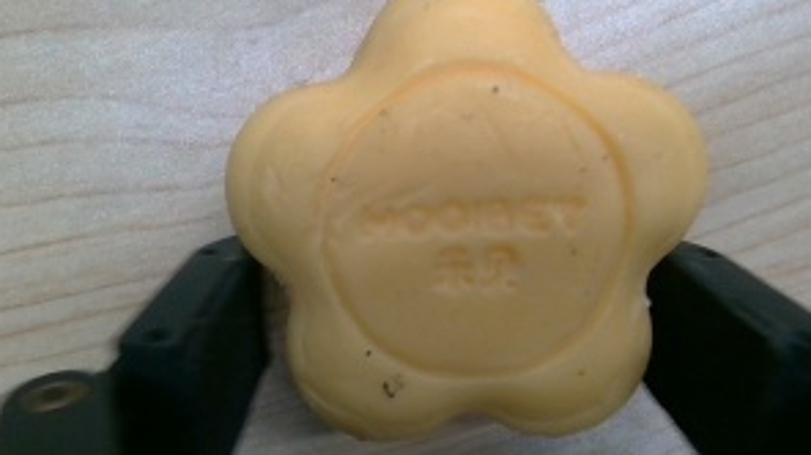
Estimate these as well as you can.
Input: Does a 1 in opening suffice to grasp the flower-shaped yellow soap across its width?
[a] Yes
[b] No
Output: b
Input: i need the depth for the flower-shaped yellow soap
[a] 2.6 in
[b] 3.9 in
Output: a
